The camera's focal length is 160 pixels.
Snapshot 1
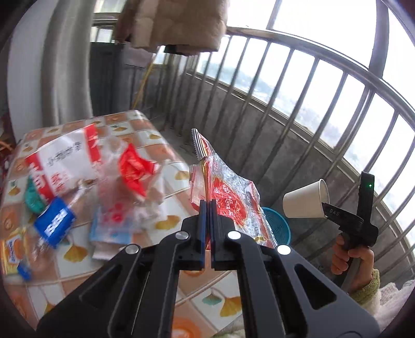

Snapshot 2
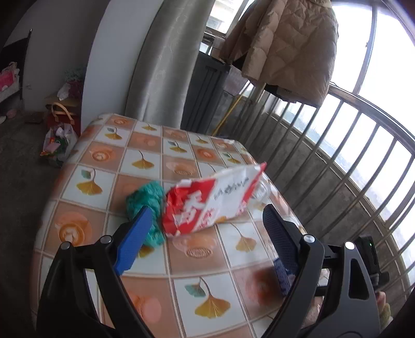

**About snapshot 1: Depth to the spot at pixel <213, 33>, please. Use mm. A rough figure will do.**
roughly 593 millimetres

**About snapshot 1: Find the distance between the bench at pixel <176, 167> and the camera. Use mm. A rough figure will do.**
roughly 421 millimetres

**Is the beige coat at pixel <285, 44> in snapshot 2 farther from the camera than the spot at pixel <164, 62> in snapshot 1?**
no

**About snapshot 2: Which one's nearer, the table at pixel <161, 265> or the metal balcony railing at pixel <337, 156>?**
the table

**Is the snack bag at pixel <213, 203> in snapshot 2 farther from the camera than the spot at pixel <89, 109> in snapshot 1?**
no

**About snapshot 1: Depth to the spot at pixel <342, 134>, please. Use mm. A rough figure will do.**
roughly 615 millimetres

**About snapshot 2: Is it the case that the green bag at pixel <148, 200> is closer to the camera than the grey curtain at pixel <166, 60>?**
yes

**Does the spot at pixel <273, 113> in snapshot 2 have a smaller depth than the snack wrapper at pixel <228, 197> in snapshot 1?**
no

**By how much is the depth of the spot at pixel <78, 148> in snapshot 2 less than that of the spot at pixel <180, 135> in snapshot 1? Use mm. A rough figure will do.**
1245 millimetres

